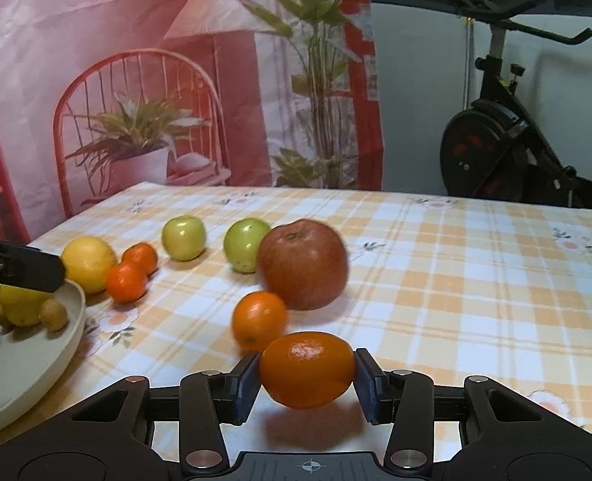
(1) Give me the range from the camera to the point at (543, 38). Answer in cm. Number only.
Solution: 93.7
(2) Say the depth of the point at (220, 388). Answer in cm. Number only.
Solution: 9.8
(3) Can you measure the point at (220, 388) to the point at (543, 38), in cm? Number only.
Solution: 156.1
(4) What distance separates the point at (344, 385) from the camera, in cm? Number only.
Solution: 12.4
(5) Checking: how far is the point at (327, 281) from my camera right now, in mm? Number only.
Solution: 226
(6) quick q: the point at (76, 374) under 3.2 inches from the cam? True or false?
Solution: false
